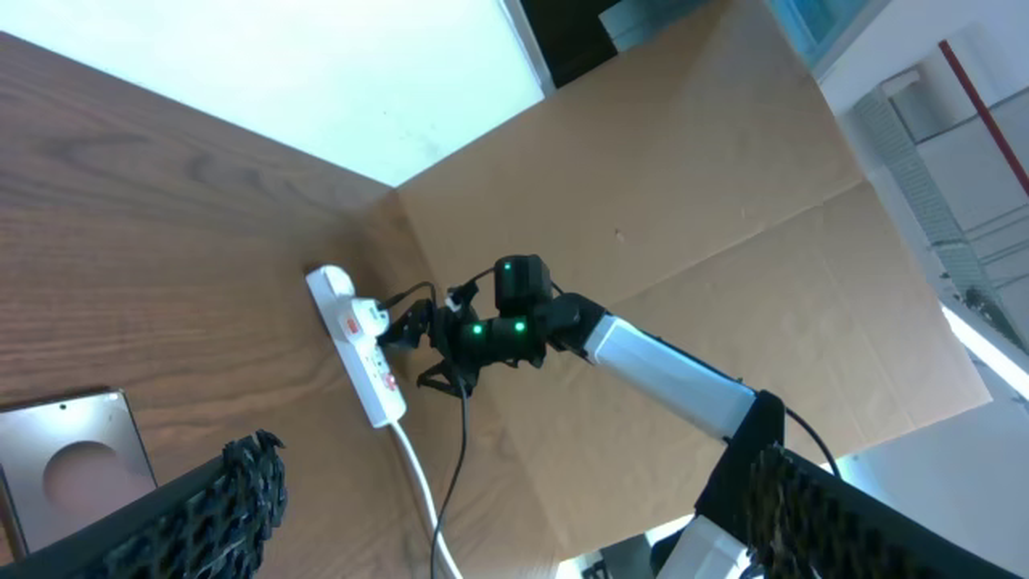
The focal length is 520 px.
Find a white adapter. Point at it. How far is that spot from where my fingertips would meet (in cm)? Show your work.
Where the fingertips would meet: pixel (512, 474), depth ≈ 9.5 cm
White adapter: pixel (356, 320), depth ≈ 61.0 cm
Ahead = object depth - fingertip depth = 61.0 - 9.5 = 51.5 cm
Right of the fingertips ≈ -18.8 cm
Down from the fingertips ≈ 0.3 cm
Straight-line distance = √(ahead² + right² + down²) = √(51.5² + (-18.8)² + 0.3²) = 54.8 cm
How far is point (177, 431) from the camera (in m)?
0.390
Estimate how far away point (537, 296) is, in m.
0.620
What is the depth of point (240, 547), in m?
0.089
